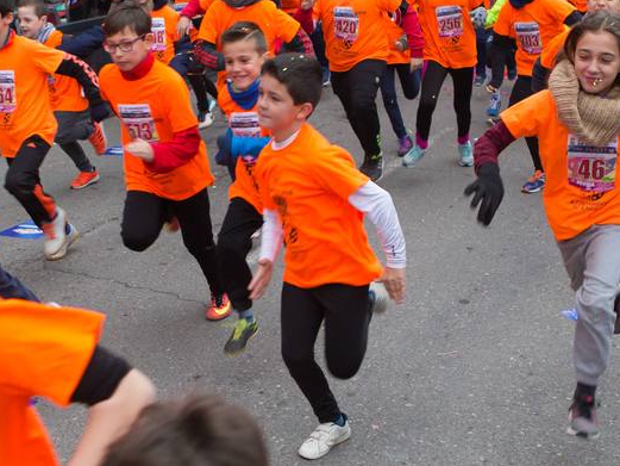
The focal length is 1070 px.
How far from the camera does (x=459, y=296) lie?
612 centimetres

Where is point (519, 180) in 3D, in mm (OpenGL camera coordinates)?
(1660, 413, -8553)

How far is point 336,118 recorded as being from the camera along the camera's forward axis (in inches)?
435

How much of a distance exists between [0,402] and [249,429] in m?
0.73

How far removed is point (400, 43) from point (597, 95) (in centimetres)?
486

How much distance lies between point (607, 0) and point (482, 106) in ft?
11.7

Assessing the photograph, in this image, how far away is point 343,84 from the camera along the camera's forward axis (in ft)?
28.4

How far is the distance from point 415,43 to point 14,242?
346 centimetres

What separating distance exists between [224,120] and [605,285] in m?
7.13

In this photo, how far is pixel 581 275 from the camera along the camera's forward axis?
4.66m

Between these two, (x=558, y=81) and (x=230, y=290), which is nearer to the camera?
(x=558, y=81)

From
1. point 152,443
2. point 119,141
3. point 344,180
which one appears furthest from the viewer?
point 119,141

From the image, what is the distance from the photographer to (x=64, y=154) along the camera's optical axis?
975 cm

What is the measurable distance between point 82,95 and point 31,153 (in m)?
1.04

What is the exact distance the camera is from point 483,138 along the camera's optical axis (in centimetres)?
471

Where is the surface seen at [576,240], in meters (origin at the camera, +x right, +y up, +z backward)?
(1.14, -0.03, -4.62)

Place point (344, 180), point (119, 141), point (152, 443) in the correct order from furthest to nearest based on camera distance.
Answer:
point (119, 141) > point (344, 180) > point (152, 443)

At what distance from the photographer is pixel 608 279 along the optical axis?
435cm

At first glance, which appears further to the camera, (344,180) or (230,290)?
(230,290)

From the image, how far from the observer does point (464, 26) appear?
8.74 m

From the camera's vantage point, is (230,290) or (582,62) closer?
(582,62)

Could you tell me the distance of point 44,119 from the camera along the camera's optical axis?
6.73 meters

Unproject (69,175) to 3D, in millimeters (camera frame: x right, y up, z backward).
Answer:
(-2021, 478, -8946)
